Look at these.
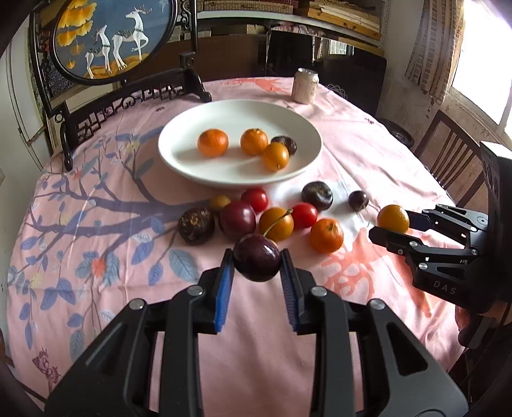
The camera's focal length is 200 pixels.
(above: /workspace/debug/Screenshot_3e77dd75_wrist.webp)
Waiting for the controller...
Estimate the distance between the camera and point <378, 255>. approximately 203 mm
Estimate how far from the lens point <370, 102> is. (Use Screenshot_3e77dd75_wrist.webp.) approximately 1283 mm
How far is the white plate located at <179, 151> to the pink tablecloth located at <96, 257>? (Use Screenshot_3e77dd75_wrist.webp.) approximately 198 mm
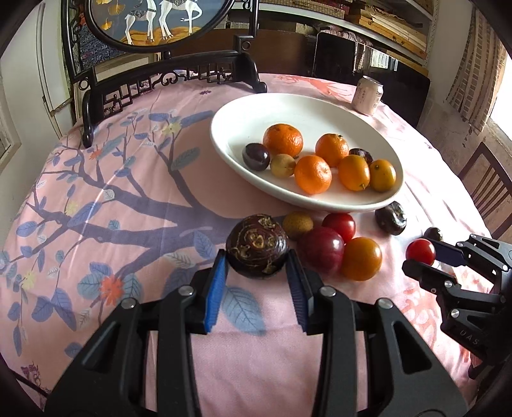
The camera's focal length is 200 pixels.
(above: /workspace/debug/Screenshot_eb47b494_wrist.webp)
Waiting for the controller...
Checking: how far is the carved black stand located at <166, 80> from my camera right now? approximately 322 mm
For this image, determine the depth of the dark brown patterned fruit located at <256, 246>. approximately 111 mm
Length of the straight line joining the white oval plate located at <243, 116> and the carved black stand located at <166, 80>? approximately 220 mm
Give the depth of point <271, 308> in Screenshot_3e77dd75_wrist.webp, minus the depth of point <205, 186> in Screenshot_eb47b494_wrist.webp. -33 mm
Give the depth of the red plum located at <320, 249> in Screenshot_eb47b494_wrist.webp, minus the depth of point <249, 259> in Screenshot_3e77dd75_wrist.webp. 20 mm
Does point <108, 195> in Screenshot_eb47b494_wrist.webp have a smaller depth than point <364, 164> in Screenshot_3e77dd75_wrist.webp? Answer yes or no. yes
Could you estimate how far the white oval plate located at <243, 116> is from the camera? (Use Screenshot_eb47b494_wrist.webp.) approximately 266 mm
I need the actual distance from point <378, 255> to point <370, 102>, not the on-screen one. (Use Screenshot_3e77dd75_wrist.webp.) approximately 1628 mm
